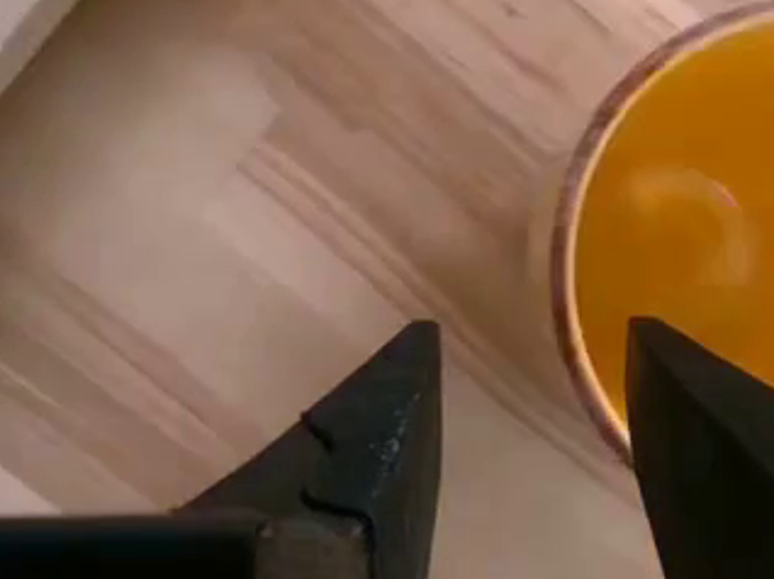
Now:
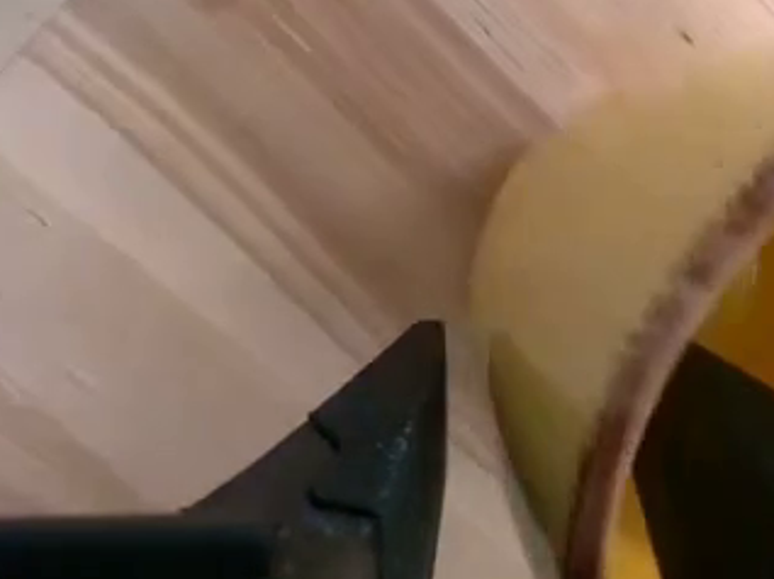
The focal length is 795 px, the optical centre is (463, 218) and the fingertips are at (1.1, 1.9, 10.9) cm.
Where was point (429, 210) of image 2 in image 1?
[502, 252]
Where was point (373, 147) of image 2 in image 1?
[465, 213]
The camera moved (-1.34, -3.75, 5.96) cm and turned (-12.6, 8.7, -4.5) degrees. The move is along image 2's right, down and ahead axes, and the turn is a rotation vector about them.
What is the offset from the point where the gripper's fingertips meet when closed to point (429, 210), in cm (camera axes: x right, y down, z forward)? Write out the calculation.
Match in image 1: (502, 252)
Lens distortion: small
Without the rotation = (502, 252) rotated by (12.6, -8.7, 4.5) degrees = (384, 73)
Shift in y = 73 - 210 = -137 px
Pixels from centre = 73 - 218 = -145 px
Depth = (focal length * move down - pixels from centre * move ahead) / shift = (795 * (-3.75) - (-145) * 5.96) / (-137) = (-2981.25 - (-864.2)) / (-137) = -2117.05 / (-137) = 15.5 cm
Right of the camera = (x - centre x) * depth / focal length = (429 - 463) * 15.5 / 795 = -0.7 cm
Down from the camera = (y - centre y) * depth / focal length = (210 - 218) * 15.5 / 795 = -0.2 cm
From the fingertips = (right, down, depth) - fingertips = (-0.7, -0.2, 15.5) - (1.1, 1.9, 10.9) = (-1.8, -2.1, 4.6) cm
Would closing now pinch that exact spot? no
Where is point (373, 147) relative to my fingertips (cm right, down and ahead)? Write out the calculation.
Match in image 1: (465, 213)
Lens distortion: small
Without the rotation = (465, 213) rotated by (12.6, -8.7, 4.5) degrees = (349, 29)
Shift in y = 29 - 147 = -118 px
Pixels from centre = 29 - 218 = -189 px
Depth = (focal length * move down - pixels from centre * move ahead) / shift = (795 * (-3.75) - (-189) * 5.96) / (-118) = (-2981.25 - (-1126.44)) / (-118) = -1854.81 / (-118) = 15.7 cm
Right of the camera = (x - centre x) * depth / focal length = (373 - 463) * 15.7 / 795 = -1.8 cm
Down from the camera = (y - centre y) * depth / focal length = (147 - 218) * 15.7 / 795 = -1.4 cm
From the fingertips = (right, down, depth) - fingertips = (-1.8, -1.4, 15.7) - (1.1, 1.9, 10.9) = (-2.9, -3.3, 4.8) cm
Would closing now pinch that exact spot? no
